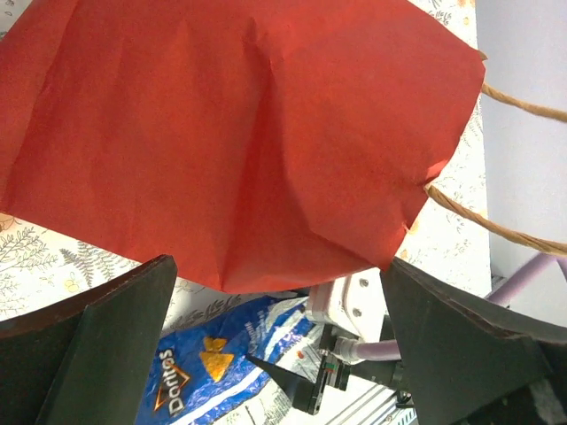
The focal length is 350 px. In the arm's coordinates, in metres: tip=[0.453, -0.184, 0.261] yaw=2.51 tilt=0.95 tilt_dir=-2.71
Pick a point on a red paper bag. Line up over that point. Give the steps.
Red paper bag: pixel (307, 95)
Going straight down, the gripper lands at: (145, 217)
Offset right in the picture ≈ 0.017 m
Offset up in the picture ≈ 0.072 m
Picture right, in the arm's axes = (cos(yaw), sin(yaw)) = (cos(2.51), sin(2.51)) = (-0.807, 0.590)
Picture up, in the arm's axes = (-sin(yaw), cos(yaw)) = (-0.590, -0.807)
Move = offset right × picture right + offset up × picture up = 0.017 × (-0.807, 0.590) + 0.072 × (-0.590, -0.807) = (-0.056, -0.048) m
Goal = tip + move = (0.453, -0.184) + (-0.056, -0.048) = (0.397, -0.232) m
Length of the move = √((-0.056)² + (-0.048)²) = 0.074 m
Already lined up (within 0.02 m)? 0.074 ≥ 0.02, so no
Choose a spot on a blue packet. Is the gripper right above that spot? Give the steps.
Blue packet: pixel (201, 378)
Going straight down, the gripper lands at: (145, 217)
Offset right in the picture ≈ 0.037 m
Offset up in the picture ≈ -0.161 m
Picture right, in the arm's axes = (cos(yaw), sin(yaw)) = (cos(2.51), sin(2.51)) = (-0.807, 0.590)
Picture up, in the arm's axes = (-sin(yaw), cos(yaw)) = (-0.590, -0.807)
Move = offset right × picture right + offset up × picture up = 0.037 × (-0.807, 0.590) + (-0.161) × (-0.590, -0.807) = (0.065, 0.152) m
Goal = tip + move = (0.453, -0.184) + (0.065, 0.152) = (0.518, -0.032) m
Length of the move = √(0.065² + 0.152²) = 0.165 m
Lined up (within 0.02 m)? 0.165 ≥ 0.02, so no
